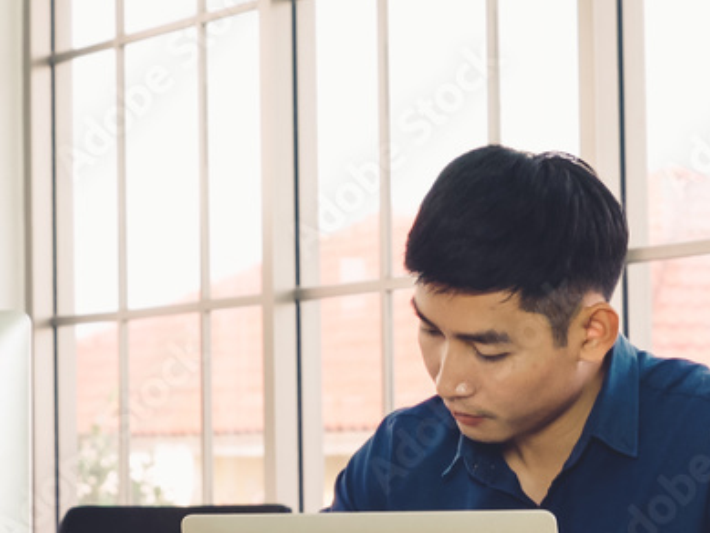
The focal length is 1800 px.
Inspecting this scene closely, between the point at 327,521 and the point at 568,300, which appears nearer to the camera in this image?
the point at 327,521

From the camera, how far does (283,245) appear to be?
4.94 meters

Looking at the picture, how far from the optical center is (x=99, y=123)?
18.4 feet

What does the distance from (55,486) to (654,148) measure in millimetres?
2360

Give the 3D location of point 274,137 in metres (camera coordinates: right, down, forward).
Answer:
(-0.22, -0.35, 4.93)

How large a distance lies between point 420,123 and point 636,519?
9.21 ft

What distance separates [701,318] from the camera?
4.03 m

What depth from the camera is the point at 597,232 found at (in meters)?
1.91

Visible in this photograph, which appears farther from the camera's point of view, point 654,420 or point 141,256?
point 141,256

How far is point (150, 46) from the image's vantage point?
5.44m

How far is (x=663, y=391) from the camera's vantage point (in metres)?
1.99

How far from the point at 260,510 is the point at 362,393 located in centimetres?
197

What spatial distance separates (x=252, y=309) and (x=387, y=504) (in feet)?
9.72

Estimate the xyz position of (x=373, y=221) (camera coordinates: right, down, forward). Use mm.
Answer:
(47, -118, 4775)

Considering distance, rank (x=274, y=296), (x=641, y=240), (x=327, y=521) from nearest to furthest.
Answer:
1. (x=327, y=521)
2. (x=641, y=240)
3. (x=274, y=296)

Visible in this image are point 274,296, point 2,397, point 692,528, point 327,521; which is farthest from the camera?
point 274,296

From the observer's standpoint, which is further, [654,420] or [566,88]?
[566,88]

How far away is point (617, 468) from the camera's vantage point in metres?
1.95

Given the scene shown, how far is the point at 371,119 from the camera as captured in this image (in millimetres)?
4794

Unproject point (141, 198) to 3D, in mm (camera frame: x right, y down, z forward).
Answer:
(-648, -208, 5455)

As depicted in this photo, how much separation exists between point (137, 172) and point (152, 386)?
66cm

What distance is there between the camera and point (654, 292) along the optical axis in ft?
13.5

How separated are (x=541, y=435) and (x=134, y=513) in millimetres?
932
